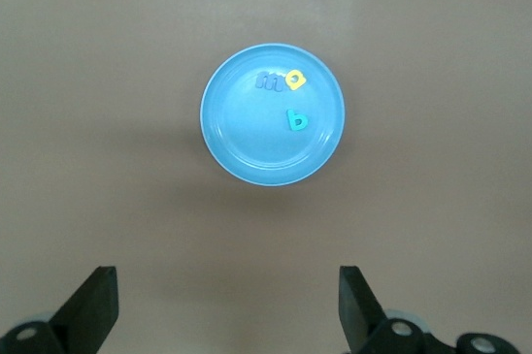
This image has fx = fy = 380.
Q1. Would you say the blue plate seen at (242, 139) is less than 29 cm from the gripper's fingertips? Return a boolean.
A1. False

